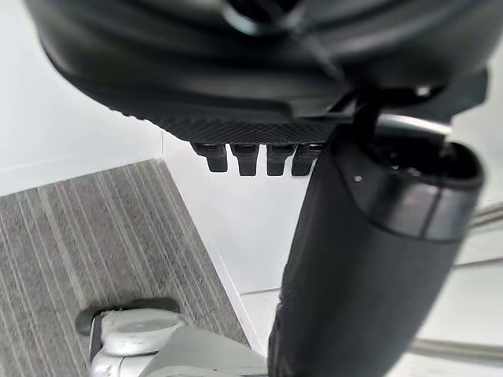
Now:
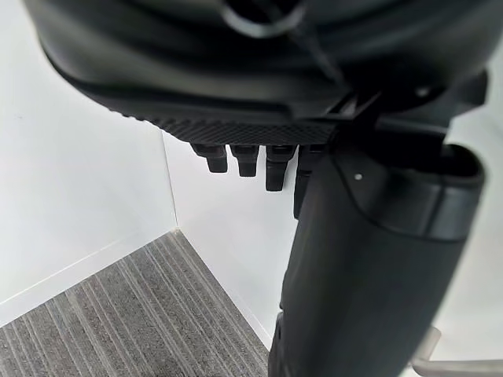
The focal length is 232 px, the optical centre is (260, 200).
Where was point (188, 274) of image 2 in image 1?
[163, 203]
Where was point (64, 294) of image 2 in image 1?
[36, 189]
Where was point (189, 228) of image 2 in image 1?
[172, 157]
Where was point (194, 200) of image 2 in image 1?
hidden
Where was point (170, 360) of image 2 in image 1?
[130, 273]
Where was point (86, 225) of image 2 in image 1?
[69, 120]
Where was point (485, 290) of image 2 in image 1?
hidden
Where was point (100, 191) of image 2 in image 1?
hidden
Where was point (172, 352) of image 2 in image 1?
[133, 267]
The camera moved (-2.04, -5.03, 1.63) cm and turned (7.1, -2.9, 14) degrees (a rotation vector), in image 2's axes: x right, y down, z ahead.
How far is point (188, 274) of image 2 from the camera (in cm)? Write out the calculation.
Match in image 1: (163, 203)
Lens distortion: small
With the camera's turn undone = (163, 203) rotated by (-7.1, 2.9, -14) degrees = (182, 253)
Parallax in y = 253 - 274 = -21 px
Pixels from centre = 253 - 200 = 53 px
Depth = (focal length × move down - pixels from centre × move ahead) / parallax = (232 × (-5.03) - 53 × 1.63) / (-21) = (-1166.96 - 86.39) / (-21) = -1253.35 / (-21) = 59.7 cm
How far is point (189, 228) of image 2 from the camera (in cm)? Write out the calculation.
Match in image 1: (172, 157)
Lens distortion: small
With the camera's turn undone = (172, 157) rotated by (-7.1, 2.9, -14) degrees = (182, 207)
Parallax in y = 207 - 228 = -21 px
Pixels from centre = 207 - 200 = 7 px
Depth = (focal length × move down - pixels from centre × move ahead) / parallax = (232 × (-5.03) - 7 × 1.63) / (-21) = (-1166.96 - 11.41) / (-21) = -1178.37 / (-21) = 56.1 cm
